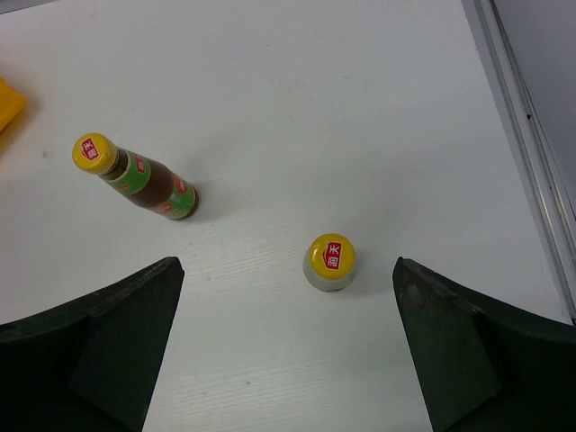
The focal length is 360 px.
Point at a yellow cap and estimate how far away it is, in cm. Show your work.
Location: (94, 153)
Opposite edges: (75, 144), (113, 163)
Size in the image = sqrt((113 - 75)^2 + (163 - 144)^2) = 42 px
True size: about 3.3 cm
Depth = focal length * true size / size in the image = 360 * 3.3 / 42 = 28.3 cm
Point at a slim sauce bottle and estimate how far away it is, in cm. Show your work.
Location: (137, 175)
Opposite edges: (125, 196), (144, 157)
Size in the image = sqrt((144 - 125)^2 + (196 - 157)^2) = 43 px
True size: about 4.1 cm
Depth = focal length * true size / size in the image = 360 * 4.1 / 43 = 34.3 cm
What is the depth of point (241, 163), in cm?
46.6
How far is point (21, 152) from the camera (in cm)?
50.6
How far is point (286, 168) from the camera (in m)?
0.458
